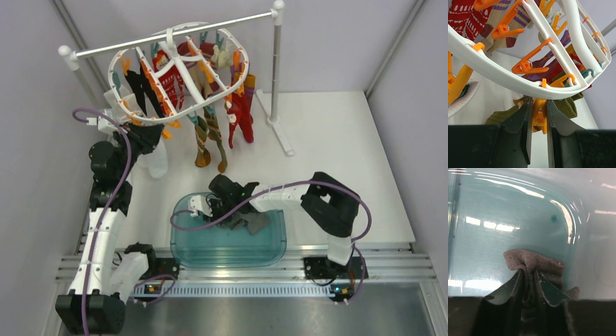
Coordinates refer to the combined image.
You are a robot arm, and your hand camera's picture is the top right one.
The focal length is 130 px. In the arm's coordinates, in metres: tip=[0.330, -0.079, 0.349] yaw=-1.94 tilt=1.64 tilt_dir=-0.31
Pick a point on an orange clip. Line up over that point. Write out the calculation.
Orange clip: pixel (540, 117)
Where the gripper would land: (456, 158)
Offset right in the image ~ 0.004 m
Offset up in the image ~ -0.025 m, ignoring height (the point only appears above the landing spot because of the viewpoint)
Image right, in the arm's axes = (cos(yaw), sin(yaw)) = (cos(-1.94), sin(-1.94)) = (-0.361, -0.933)
Image up, in the arm's axes = (-sin(yaw), cos(yaw)) = (0.933, -0.361)
Move = offset right * image right + offset up * image up = 0.004 * (-0.361, -0.933) + (-0.025) * (0.933, -0.361) = (-0.025, 0.005) m
Target = tip + move = (0.330, -0.079) + (-0.025, 0.005) = (0.305, -0.074) m
Length of the move = sqrt((-0.025)**2 + 0.005**2) = 0.025 m
Lined up before moving (within 0.02 m)? 0.025 >= 0.02, so no
